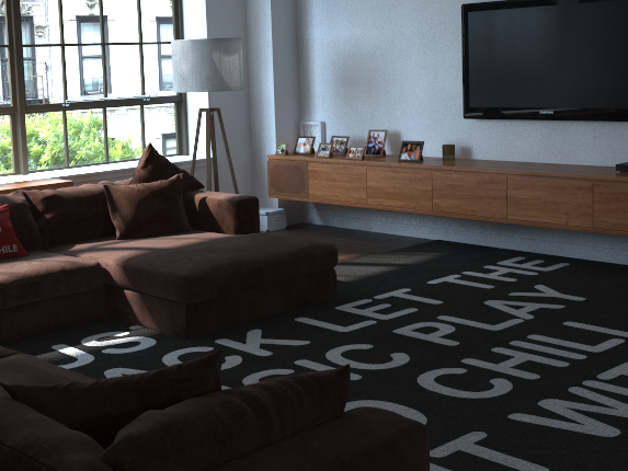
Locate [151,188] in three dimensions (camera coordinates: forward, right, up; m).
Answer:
(6.02, -1.01, 0.29)

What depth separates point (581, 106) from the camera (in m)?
6.41

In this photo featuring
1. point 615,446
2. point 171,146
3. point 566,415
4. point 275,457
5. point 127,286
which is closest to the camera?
point 275,457

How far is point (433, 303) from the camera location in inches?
218

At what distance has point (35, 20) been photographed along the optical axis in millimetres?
7030

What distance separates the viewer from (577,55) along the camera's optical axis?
20.9 ft

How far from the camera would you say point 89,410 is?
2260mm

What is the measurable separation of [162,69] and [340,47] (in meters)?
1.48

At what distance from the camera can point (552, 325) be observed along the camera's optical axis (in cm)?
506

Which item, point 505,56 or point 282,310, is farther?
point 505,56

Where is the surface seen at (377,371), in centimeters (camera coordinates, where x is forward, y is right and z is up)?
(438, 28, -60)

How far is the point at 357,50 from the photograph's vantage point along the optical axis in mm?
7708

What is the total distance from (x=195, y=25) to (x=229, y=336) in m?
3.72

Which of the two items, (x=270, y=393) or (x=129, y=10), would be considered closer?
(x=270, y=393)

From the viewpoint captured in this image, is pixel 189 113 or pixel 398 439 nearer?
pixel 398 439

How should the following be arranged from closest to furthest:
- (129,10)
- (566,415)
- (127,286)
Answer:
(566,415), (127,286), (129,10)

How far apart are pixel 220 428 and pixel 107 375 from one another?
243 centimetres

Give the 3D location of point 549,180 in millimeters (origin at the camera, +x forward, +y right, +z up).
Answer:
(6218, 1466, 352)

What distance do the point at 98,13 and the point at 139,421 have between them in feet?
19.4

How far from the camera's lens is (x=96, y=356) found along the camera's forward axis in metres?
4.67

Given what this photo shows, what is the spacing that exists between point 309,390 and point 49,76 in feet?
18.0

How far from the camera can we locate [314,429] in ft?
7.37

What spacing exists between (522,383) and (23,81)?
4.47 metres
